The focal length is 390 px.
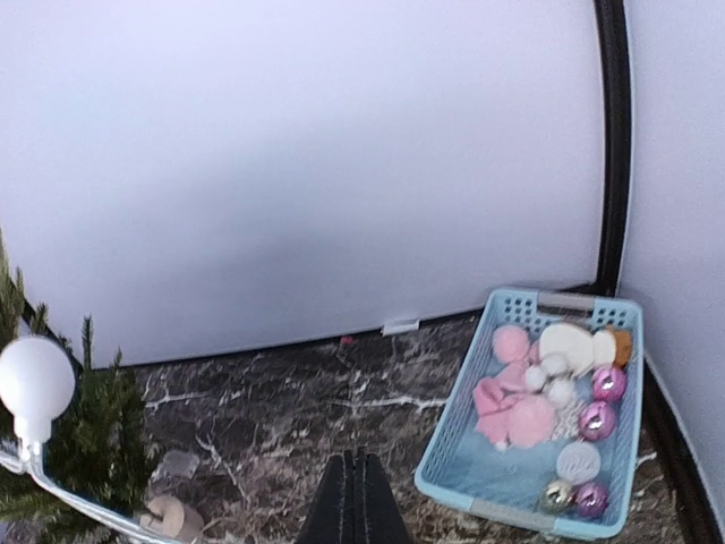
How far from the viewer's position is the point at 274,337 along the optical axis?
0.70m

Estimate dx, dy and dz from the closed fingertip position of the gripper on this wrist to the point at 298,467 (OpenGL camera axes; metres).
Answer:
(-0.072, -0.208, -0.379)

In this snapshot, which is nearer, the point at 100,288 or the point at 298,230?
the point at 298,230

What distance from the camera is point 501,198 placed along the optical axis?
1.679 feet

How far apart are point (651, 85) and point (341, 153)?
0.41m

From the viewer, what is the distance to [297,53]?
0.41 metres

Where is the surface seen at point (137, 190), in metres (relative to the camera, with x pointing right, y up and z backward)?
(-0.329, 0.126, -0.525)

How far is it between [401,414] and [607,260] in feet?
1.35

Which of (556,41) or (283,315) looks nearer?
(556,41)

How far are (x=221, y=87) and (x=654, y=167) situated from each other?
1.833 feet

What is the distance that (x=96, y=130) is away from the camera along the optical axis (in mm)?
464

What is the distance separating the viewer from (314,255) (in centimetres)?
58.5

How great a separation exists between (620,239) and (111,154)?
78.9cm

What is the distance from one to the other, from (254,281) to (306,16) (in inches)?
16.04

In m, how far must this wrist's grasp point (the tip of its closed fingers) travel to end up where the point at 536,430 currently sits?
0.37

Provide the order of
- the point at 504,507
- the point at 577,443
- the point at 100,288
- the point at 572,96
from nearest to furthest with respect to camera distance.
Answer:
the point at 504,507
the point at 577,443
the point at 572,96
the point at 100,288

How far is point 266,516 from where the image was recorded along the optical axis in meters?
0.42

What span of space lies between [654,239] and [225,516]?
27.03 inches

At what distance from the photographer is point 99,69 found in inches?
16.06

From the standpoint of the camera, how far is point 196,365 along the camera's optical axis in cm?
70.0

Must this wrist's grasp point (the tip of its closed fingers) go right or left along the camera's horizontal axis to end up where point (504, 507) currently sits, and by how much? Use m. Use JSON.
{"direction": "right", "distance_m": 0.137}

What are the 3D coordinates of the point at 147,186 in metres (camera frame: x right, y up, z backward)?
(-0.308, 0.130, -0.521)

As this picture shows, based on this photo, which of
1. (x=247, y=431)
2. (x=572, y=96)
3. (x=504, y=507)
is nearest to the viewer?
(x=504, y=507)

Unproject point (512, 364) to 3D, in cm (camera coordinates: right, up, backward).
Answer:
(21.5, -12.3, -48.1)

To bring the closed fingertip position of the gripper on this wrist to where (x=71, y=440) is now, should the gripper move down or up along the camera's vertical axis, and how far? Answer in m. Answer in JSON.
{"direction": "down", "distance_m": 0.098}

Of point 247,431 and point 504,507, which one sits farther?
point 247,431

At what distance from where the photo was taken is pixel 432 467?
36.3 cm
